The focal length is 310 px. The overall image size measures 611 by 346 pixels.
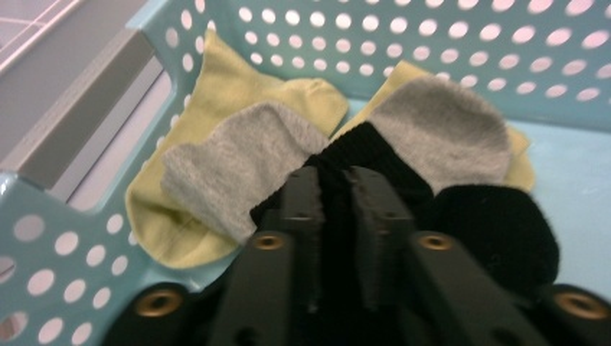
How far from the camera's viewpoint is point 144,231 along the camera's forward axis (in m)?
0.147

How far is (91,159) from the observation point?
0.667 ft

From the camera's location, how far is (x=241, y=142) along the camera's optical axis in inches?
6.13

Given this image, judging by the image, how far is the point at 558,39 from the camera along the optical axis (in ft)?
0.490

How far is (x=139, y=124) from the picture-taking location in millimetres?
223

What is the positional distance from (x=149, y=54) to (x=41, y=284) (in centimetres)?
10.5

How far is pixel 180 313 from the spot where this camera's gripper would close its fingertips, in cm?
6.9

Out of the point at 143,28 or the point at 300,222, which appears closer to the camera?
the point at 300,222

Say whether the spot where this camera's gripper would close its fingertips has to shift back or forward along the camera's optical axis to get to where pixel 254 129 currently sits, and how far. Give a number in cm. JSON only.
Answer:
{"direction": "forward", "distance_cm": 5.2}

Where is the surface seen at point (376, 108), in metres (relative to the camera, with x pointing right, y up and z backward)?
(0.040, 0.035, -0.171)

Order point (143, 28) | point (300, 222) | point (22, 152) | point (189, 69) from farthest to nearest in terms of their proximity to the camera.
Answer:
point (189, 69)
point (143, 28)
point (22, 152)
point (300, 222)

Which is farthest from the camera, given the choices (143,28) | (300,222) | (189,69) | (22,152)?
(189,69)

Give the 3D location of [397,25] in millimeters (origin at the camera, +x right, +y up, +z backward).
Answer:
(49, 79, -166)

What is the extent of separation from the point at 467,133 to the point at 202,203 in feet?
0.427

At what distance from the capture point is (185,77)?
169 millimetres

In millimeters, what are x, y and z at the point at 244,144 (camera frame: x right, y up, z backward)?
(-30, 14, -155)

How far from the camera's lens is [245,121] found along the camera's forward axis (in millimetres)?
165

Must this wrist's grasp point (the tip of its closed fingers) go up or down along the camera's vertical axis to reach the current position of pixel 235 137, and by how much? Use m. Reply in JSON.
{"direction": "up", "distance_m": 0.024}

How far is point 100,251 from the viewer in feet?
0.445

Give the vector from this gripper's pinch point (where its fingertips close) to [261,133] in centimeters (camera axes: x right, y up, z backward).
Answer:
(-3.1, 2.7, -5.2)

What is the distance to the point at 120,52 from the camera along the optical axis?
133 millimetres

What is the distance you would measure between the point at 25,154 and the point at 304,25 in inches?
5.72

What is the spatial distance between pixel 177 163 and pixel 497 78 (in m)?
0.173

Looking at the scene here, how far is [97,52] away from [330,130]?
0.487ft

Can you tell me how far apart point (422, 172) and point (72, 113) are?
148mm

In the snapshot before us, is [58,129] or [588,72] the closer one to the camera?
[58,129]

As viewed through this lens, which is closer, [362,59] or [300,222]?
[300,222]
